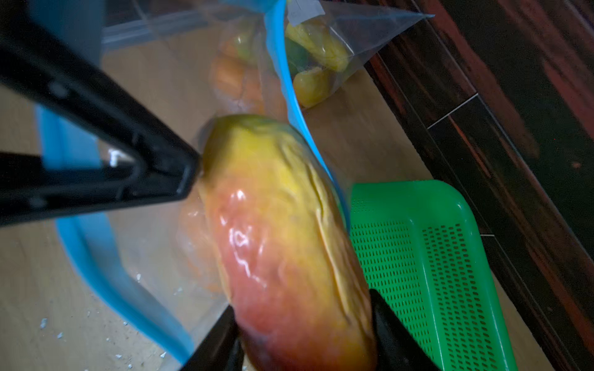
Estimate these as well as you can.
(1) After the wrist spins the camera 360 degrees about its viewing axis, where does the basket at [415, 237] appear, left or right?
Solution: Right.
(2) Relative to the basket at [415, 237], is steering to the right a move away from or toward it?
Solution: Toward.
